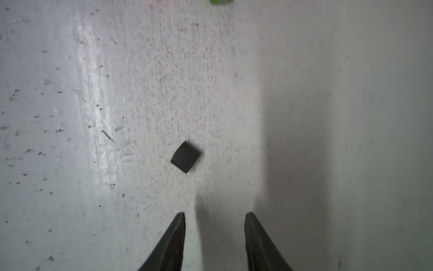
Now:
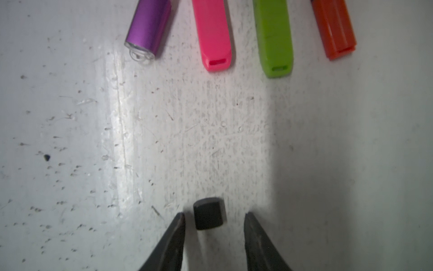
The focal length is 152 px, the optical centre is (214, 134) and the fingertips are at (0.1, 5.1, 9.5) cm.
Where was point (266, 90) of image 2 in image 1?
[210, 16]
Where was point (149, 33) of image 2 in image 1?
out of view
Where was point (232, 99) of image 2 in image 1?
[176, 25]
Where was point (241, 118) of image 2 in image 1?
[187, 44]
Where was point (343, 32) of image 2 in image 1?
out of view
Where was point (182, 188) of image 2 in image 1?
[131, 112]
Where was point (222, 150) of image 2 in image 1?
[169, 76]
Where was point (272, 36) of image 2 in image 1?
out of view
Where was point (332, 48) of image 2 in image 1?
out of view
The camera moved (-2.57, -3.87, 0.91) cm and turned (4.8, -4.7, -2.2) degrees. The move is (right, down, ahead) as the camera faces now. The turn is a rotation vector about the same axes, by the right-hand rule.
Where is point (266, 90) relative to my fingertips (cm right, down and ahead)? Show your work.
Match in image 1: (210, 16)
Lens distortion: small, but non-square pixels can throw off triangulation
Depth: about 10.1 cm
Right of the camera: about 3.4 cm
Down from the camera: about -2.7 cm
From the fingertips = (right, down, depth) - fingertips = (3.4, -2.7, 10.1) - (0.1, 5.1, 9.5) = (3.3, -7.8, 0.6) cm
Between the fingers? no
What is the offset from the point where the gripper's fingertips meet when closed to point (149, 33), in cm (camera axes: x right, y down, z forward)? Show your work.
Match in image 1: out of view, so can't triangulate
Depth: about 8.7 cm
Right of the camera: about -3.7 cm
Down from the camera: about -5.3 cm
From the fingertips = (right, down, depth) - fingertips = (-3.7, -5.3, 8.7) - (0.1, 5.1, 9.5) = (-3.8, -10.4, -0.8) cm
Between the fingers? no
